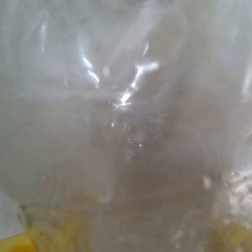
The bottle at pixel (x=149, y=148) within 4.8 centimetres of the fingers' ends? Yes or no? Yes
